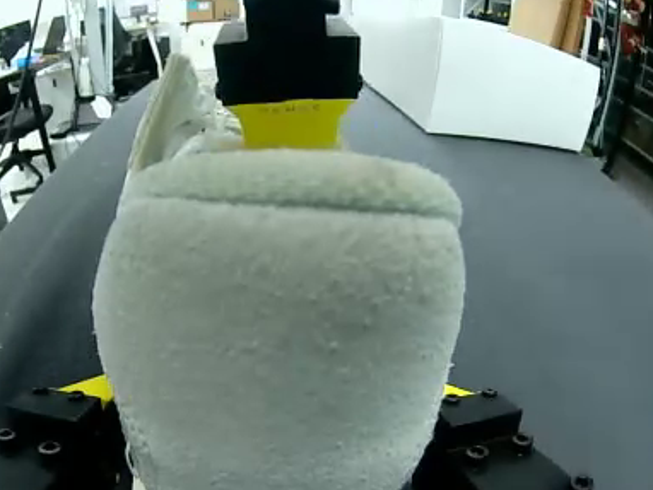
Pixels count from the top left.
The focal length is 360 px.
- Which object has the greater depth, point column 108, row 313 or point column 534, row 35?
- I'd go with point column 534, row 35.
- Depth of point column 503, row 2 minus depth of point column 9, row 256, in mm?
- Point column 503, row 2 is farther by 3188 millimeters.
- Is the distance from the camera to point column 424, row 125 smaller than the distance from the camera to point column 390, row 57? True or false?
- True.
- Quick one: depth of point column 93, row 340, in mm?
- About 140 millimeters from the camera.
